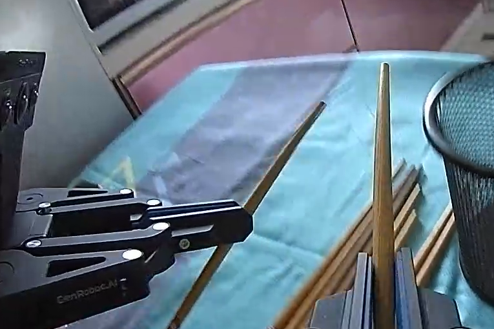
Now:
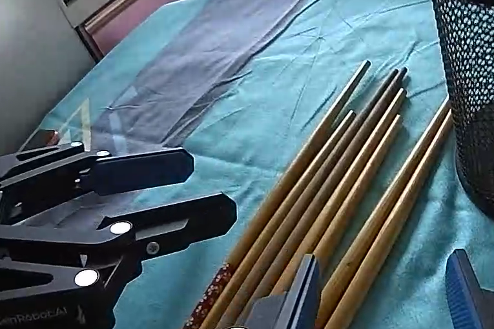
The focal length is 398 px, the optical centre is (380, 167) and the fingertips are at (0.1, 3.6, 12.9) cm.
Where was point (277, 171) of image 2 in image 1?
[315, 253]
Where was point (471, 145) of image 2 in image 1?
[468, 243]
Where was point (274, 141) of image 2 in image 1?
[311, 225]
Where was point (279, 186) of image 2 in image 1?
[317, 267]
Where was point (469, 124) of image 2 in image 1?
[467, 226]
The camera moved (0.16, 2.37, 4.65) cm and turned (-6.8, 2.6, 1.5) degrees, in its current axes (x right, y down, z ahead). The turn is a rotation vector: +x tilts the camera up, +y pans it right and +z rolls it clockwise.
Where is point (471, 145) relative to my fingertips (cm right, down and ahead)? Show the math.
In image 1: (468, 243)
Lens distortion: too large to triangulate
Depth ≈ 13.8 cm
Right of the camera = (x − centre x) × depth ÷ focal length = (471 − 380) × 13.8 ÷ 398 = 3.2 cm
Down from the camera = (y − centre y) × depth ÷ focal length = (145 − 167) × 13.8 ÷ 398 = -0.8 cm
From the fingertips = (right, down, depth) − fingertips = (3.2, -0.8, 13.8) − (0.1, 3.6, 12.9) = (3.1, -4.4, 0.9) cm
Would closing now pinch that exact spot? no
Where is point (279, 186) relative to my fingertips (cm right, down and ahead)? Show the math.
In image 1: (317, 267)
Lens distortion: too large to triangulate
Depth ≈ 18.2 cm
Right of the camera = (x − centre x) × depth ÷ focal length = (279 − 380) × 18.2 ÷ 398 = -4.6 cm
Down from the camera = (y − centre y) × depth ÷ focal length = (186 − 167) × 18.2 ÷ 398 = 0.9 cm
From the fingertips = (right, down, depth) − fingertips = (-4.6, 0.9, 18.2) − (0.1, 3.6, 12.9) = (-4.7, -2.7, 5.3) cm
Would closing now pinch that exact spot? no
